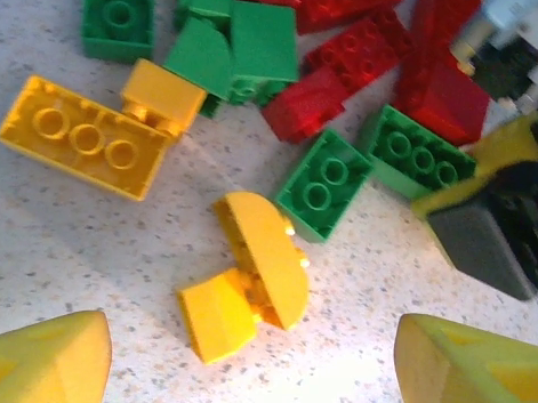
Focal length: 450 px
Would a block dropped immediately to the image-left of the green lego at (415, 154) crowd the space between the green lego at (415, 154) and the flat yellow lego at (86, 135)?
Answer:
Yes.
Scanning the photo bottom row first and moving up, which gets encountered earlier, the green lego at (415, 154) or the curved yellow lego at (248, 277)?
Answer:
The curved yellow lego.
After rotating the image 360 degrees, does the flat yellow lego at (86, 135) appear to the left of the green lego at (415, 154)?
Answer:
Yes.
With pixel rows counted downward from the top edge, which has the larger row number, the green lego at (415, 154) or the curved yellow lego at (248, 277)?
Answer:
The curved yellow lego.
